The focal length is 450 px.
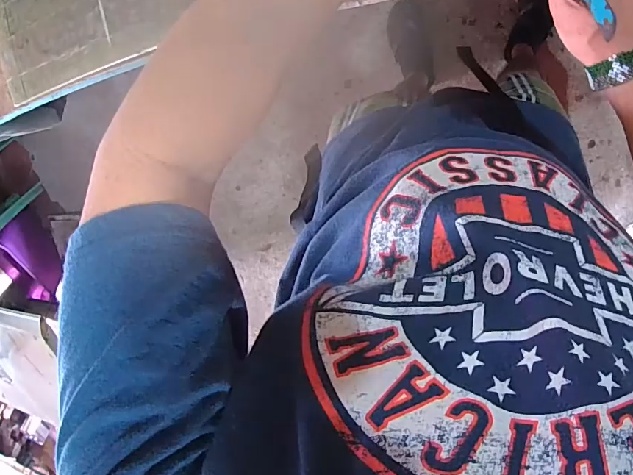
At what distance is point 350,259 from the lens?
1.057 feet

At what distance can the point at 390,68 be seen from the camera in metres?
1.136

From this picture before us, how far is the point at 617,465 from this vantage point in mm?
133

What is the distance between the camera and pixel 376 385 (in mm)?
198

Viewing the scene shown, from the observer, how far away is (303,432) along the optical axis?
0.183 meters

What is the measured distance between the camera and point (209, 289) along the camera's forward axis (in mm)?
224

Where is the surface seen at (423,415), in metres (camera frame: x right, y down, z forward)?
(0.040, 0.077, 0.181)

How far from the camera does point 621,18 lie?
0.745ft

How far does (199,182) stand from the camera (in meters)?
0.252

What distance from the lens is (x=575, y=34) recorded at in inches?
10.07
